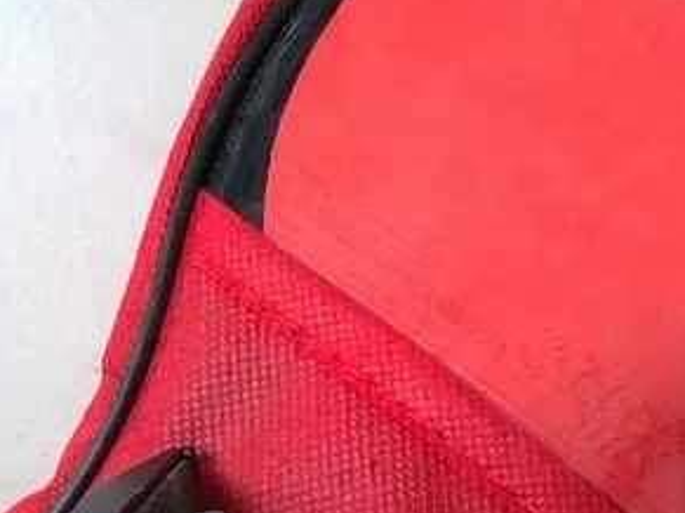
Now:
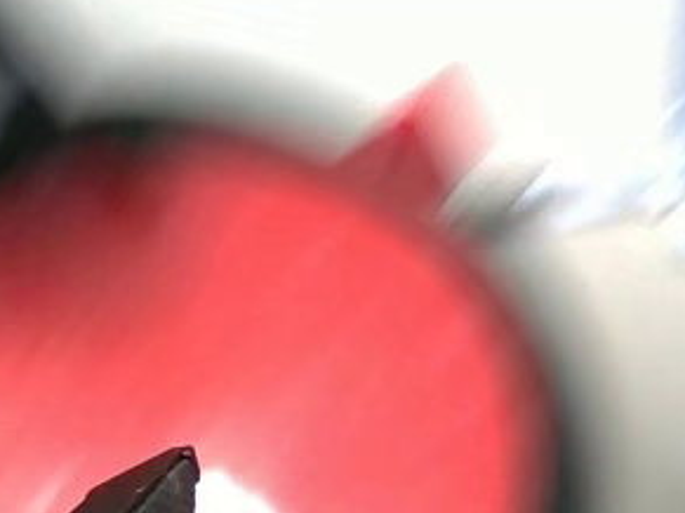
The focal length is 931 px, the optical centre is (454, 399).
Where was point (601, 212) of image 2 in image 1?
out of view
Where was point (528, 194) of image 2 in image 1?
out of view
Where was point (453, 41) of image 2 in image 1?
out of view
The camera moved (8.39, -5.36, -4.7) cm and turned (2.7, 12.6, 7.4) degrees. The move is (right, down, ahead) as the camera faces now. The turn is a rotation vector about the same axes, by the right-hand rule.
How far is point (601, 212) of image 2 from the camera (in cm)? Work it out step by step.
Same point in image 1: out of view, so can't triangulate
Estimated depth ≈ 22.3 cm
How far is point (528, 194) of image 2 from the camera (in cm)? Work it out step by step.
Same point in image 1: out of view, so can't triangulate
Estimated depth ≈ 22.3 cm
